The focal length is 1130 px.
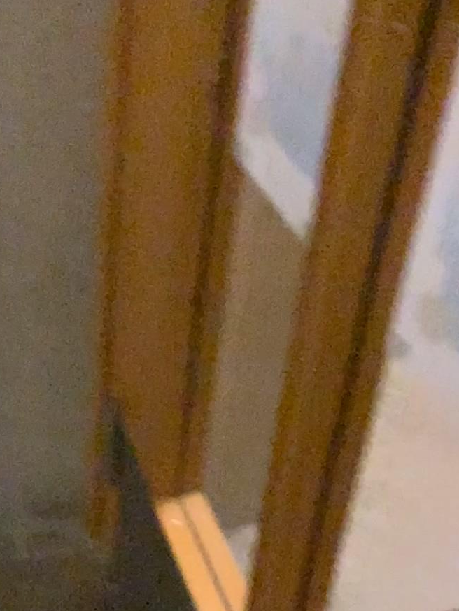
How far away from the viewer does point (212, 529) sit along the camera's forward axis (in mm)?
1560

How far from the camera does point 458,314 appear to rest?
0.82 metres

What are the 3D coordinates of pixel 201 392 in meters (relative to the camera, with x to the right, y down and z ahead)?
(-0.04, 0.12, 1.48)

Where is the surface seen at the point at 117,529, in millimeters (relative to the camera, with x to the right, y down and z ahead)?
(-170, 341, 1700)

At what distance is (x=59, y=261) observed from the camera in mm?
1647

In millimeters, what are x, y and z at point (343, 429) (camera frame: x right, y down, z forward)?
(105, 115, 1040)

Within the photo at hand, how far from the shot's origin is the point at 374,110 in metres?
0.85

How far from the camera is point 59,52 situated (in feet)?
4.79

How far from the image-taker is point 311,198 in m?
0.99

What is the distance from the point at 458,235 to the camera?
810 mm

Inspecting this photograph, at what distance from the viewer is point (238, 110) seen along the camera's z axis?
47.3 inches

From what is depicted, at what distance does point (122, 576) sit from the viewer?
1694 mm
